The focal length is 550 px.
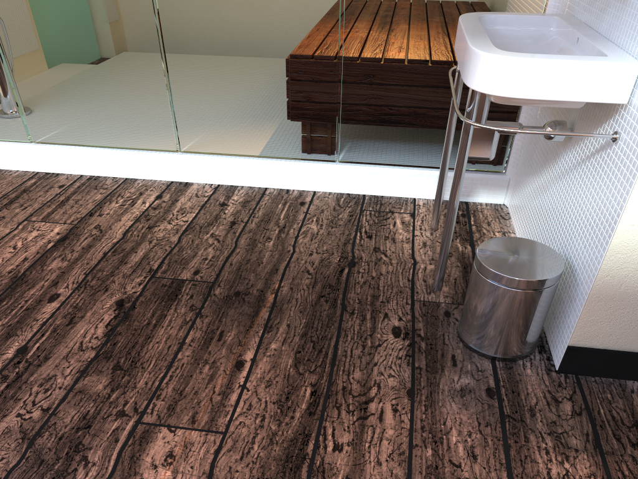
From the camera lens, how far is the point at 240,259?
1.91 m

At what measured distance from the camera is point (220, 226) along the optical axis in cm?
211

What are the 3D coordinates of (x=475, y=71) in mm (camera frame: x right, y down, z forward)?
(351, -427, 1241)

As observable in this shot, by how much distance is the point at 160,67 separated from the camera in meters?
2.18

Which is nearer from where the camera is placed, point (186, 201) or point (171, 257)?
point (171, 257)

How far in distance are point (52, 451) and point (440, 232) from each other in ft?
4.77

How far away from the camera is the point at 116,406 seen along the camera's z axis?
4.44ft

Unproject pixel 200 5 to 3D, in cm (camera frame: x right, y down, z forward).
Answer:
(-43, -94, 203)

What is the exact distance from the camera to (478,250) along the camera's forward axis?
1427mm

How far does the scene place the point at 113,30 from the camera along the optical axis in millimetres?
2127

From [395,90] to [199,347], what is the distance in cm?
123

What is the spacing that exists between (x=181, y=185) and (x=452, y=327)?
1.38m

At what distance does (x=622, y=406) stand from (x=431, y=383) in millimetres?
467

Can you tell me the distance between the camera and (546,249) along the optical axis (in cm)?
144

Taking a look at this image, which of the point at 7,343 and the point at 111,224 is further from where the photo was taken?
the point at 111,224

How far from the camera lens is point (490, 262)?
138 centimetres

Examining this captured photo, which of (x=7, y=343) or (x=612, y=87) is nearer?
(x=612, y=87)

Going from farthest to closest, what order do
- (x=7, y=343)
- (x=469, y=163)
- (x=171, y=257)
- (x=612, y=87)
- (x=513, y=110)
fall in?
(x=469, y=163) → (x=513, y=110) → (x=171, y=257) → (x=7, y=343) → (x=612, y=87)

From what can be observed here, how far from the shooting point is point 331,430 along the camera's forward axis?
4.28 ft

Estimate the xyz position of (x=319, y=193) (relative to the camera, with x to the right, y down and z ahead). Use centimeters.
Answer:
(0, -29, 236)

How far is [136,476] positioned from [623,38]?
1.46 m

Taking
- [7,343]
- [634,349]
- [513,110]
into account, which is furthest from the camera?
[513,110]

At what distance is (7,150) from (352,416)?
2.07 m
